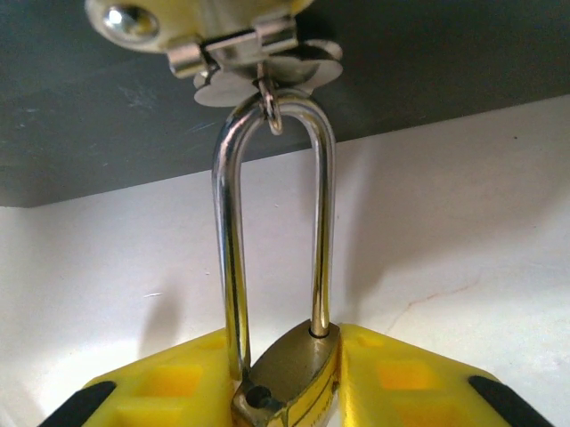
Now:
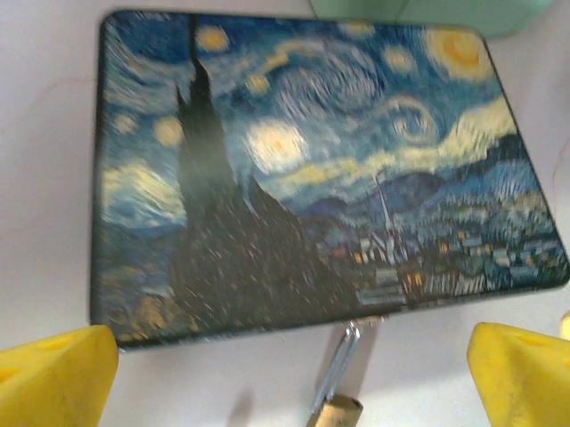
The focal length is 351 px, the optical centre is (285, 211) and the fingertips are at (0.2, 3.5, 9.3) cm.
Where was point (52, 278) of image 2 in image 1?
out of view
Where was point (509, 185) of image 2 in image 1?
out of view
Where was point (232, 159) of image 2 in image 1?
out of view
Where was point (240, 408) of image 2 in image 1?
[161, 320]
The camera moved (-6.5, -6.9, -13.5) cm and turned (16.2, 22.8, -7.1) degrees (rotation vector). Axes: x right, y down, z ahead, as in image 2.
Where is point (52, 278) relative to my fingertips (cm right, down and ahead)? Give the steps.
Match in image 1: out of view, so can't triangulate
Depth ≈ 21.9 cm
Right of the camera ≈ -14.8 cm
Down from the camera ≈ 4.3 cm
From the fingertips = (right, down, depth) - fingertips = (-14.8, 4.3, 21.9) - (0.2, 3.5, 9.3) = (-15.0, 0.8, 12.6) cm
Between the fingers? no
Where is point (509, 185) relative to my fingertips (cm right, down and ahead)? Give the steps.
Match in image 1: out of view, so can't triangulate
Depth ≈ 20.6 cm
Right of the camera ≈ 13.3 cm
Down from the camera ≈ -1.5 cm
From the fingertips = (right, down, depth) - fingertips = (13.3, -1.5, 20.6) - (0.2, 3.5, 9.3) = (13.1, -5.0, 11.3) cm
Between the fingers? no
